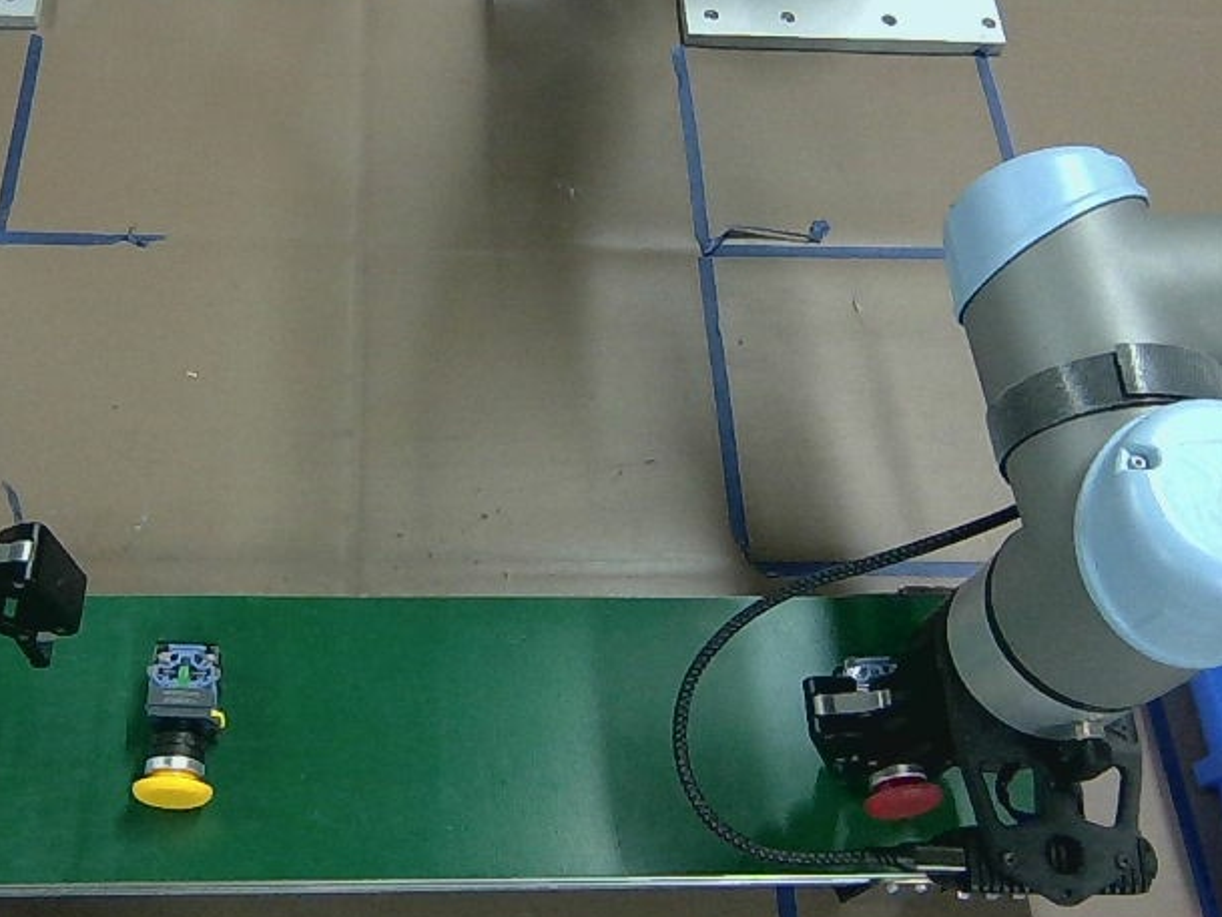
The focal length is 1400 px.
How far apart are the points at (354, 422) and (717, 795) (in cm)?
32.8
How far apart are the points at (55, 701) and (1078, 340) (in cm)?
53.4
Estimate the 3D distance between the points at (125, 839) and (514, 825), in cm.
19.7
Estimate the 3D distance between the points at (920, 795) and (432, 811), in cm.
24.7
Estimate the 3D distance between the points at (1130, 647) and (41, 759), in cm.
52.3
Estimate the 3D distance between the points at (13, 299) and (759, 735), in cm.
55.4
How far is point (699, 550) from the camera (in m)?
0.869
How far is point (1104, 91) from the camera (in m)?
1.084
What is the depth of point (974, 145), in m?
1.040
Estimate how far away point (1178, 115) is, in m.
1.062
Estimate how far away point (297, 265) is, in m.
0.958
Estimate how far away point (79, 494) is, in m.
0.871
